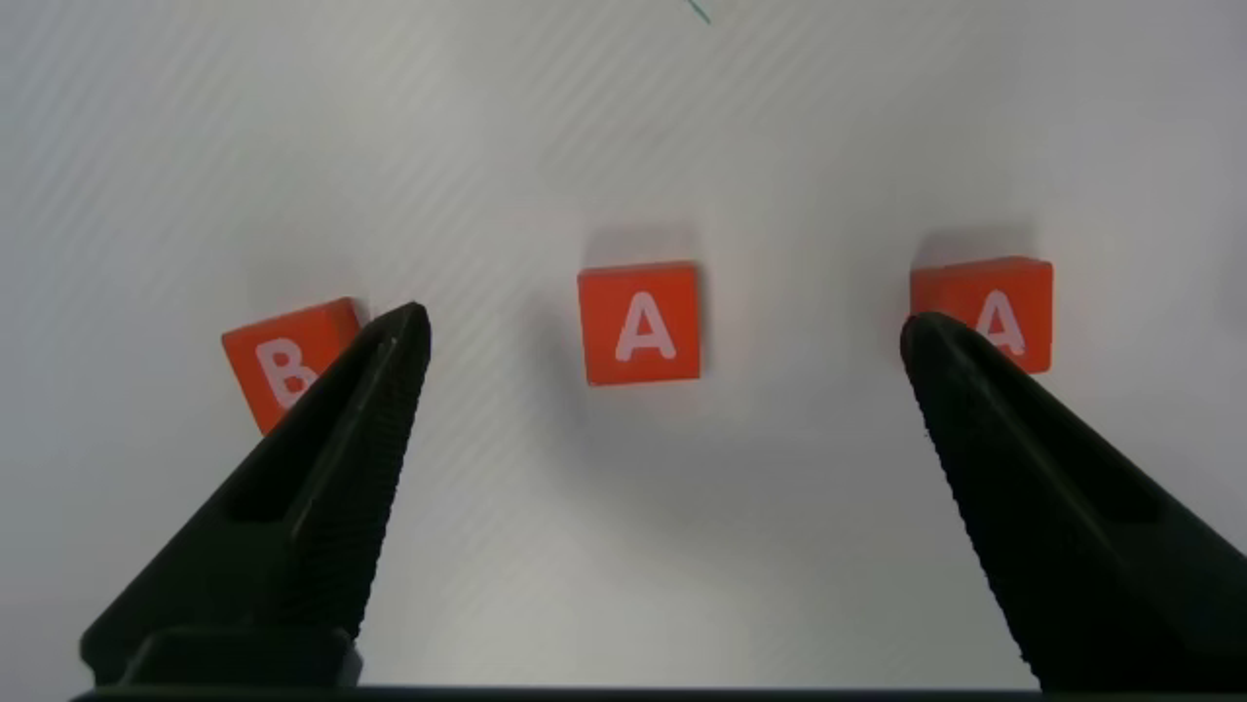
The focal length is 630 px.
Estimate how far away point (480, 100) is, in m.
0.161
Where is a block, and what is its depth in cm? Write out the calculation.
Location: (640, 324)
Endpoints: (581, 327), (698, 319)
Size in the image = √((698 − 581)² + (327 − 319)²) = 117 px
Physical size ≈ 3.0 cm
Distance from the camera = focal length × physical size ÷ size in the image = 630 × 3.0 ÷ 117 = 16.2 cm
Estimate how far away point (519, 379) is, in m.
0.179
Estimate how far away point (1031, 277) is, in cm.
15.7
